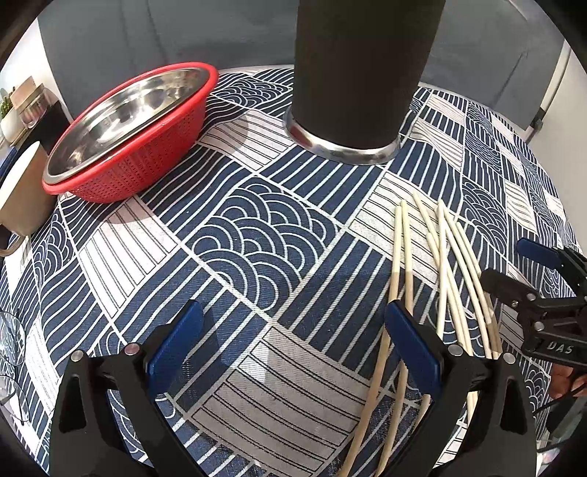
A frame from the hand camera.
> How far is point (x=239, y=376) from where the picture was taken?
Roughly 10.0 centimetres from the viewpoint.
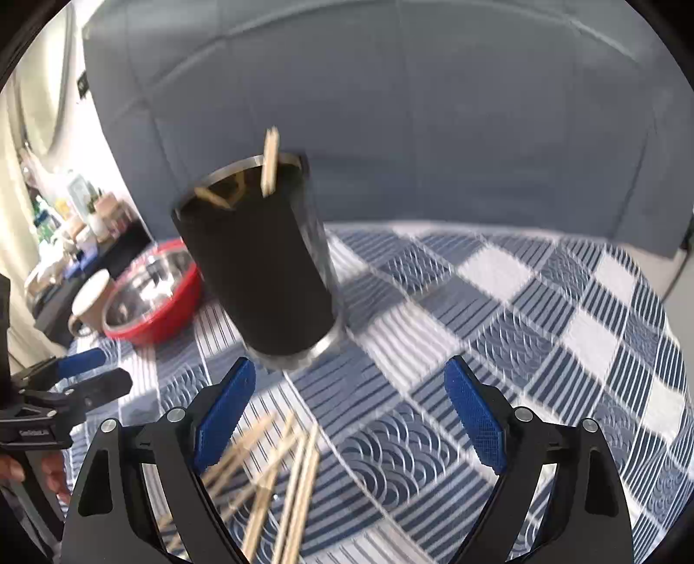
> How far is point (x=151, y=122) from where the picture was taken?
Roughly 29.1 centimetres from the viewpoint.
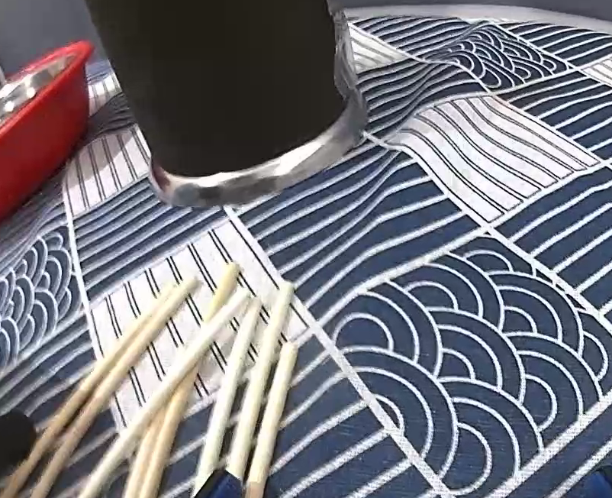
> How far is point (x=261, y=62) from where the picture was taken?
Roughly 17.3 centimetres from the viewpoint.
